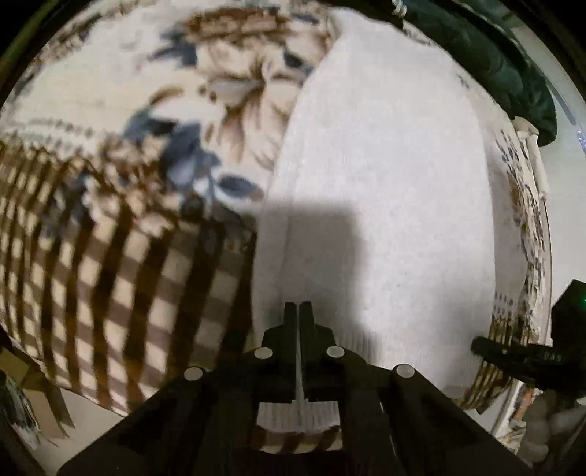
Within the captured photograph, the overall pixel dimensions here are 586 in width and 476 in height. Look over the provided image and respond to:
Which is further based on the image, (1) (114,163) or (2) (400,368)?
(1) (114,163)

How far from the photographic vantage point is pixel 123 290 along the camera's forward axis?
95 millimetres

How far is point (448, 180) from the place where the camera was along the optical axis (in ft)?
0.518

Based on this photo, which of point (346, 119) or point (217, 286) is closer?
point (217, 286)

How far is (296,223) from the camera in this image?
127mm

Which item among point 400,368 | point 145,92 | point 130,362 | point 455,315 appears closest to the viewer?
point 400,368

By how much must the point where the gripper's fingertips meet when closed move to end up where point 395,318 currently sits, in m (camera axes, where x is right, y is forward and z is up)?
(0.067, 0.004, -0.012)

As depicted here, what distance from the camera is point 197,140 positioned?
12.2 centimetres

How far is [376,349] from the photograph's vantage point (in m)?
0.127

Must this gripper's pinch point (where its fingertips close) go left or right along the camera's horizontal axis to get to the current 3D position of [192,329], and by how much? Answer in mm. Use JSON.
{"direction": "left", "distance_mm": 54}

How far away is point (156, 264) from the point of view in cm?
10.5

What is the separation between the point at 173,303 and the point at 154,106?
0.140 m

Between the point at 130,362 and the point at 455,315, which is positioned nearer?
the point at 130,362

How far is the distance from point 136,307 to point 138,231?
0.043 metres

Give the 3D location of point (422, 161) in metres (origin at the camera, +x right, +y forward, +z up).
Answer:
(0.107, 0.155, 0.073)

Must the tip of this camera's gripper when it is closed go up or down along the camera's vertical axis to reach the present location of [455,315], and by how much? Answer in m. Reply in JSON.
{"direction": "down", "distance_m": 0.021}

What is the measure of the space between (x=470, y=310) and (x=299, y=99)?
228 mm

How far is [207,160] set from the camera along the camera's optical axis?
0.122 meters

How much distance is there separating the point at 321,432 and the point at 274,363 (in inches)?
4.02

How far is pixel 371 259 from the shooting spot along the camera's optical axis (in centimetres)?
13.5

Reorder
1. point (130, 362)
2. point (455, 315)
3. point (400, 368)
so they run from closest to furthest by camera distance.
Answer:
point (400, 368)
point (130, 362)
point (455, 315)

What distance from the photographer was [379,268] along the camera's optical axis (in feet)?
0.446

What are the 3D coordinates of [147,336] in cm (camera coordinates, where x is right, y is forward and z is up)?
(-8.0, 9.6, -4.8)

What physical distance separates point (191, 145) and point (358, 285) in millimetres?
136

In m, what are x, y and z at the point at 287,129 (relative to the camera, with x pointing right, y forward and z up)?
(-0.005, 0.135, 0.080)

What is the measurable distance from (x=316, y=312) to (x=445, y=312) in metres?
0.113

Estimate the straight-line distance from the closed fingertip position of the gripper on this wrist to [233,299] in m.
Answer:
0.037
